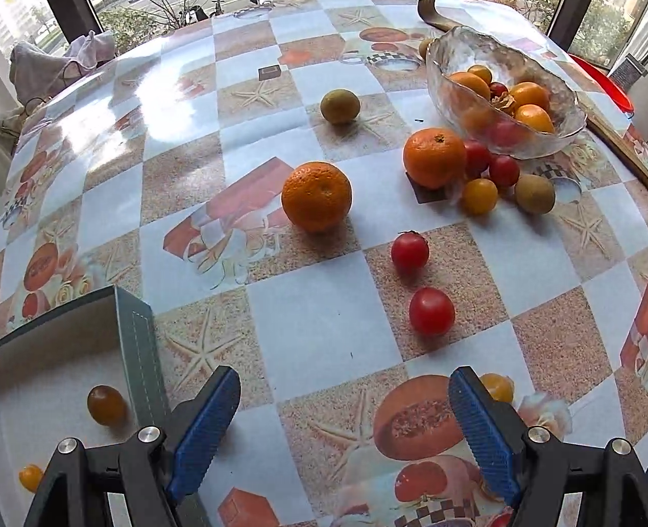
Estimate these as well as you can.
> The spot at (523,107) or the spot at (306,373), farther from camera?
spot at (523,107)
> what's the gap in depth from the spot at (322,450) to the spot at (215,225)
I need it in mm. Digits only.
51
> distance camera the spot at (221,48)
I need it in mm. Digits only.
271
> Tell me the distance from the viewpoint to the spot at (273,503). I need it in mm. Digits only.
120
> Could you estimate how far the spot at (268,251) is from the camera in mm? Digits only.
173
